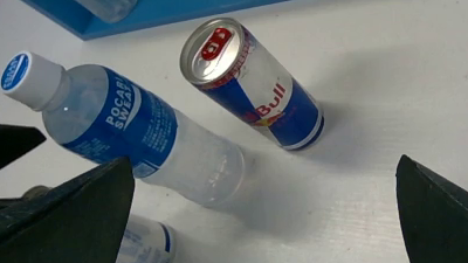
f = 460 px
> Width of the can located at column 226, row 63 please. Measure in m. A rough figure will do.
0.05
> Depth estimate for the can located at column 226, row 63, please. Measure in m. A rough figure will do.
0.30
